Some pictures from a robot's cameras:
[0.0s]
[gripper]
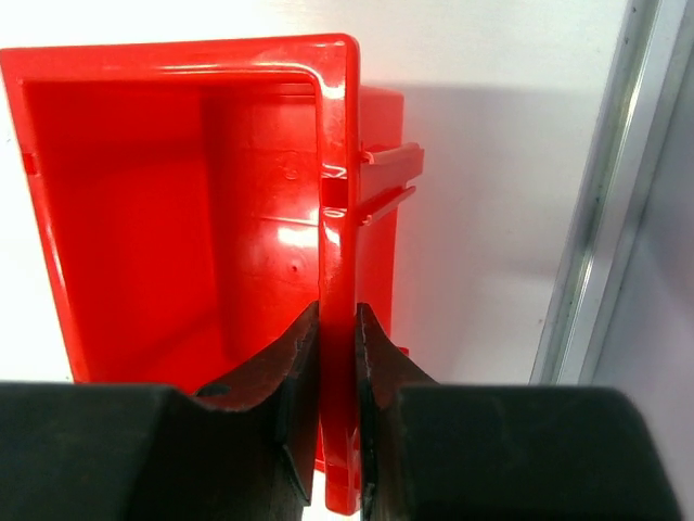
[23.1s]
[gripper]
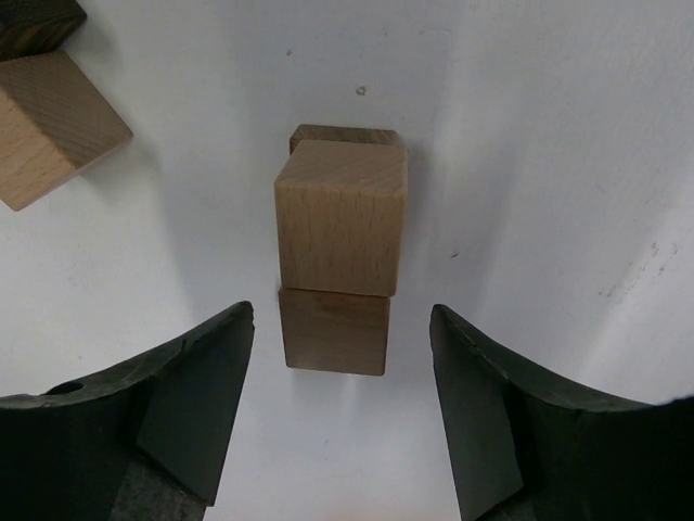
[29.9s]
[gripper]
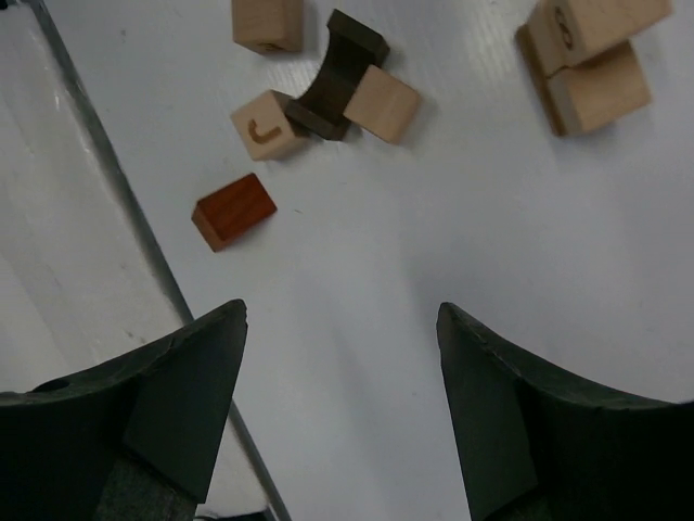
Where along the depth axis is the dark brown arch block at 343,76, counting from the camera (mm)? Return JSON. {"estimate_mm": 233}
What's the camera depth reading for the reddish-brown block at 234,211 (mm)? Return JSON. {"estimate_mm": 268}
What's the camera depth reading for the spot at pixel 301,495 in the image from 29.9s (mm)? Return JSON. {"estimate_mm": 336}
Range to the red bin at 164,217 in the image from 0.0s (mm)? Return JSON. {"estimate_mm": 185}
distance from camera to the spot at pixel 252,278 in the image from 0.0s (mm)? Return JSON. {"estimate_mm": 212}
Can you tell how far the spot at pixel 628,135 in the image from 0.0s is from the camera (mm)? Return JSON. {"estimate_mm": 179}
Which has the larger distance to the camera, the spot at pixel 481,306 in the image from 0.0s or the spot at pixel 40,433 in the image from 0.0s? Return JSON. {"estimate": "spot at pixel 481,306 in the image from 0.0s"}
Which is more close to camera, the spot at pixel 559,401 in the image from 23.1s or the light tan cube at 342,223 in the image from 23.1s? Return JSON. {"estimate": "spot at pixel 559,401 in the image from 23.1s"}
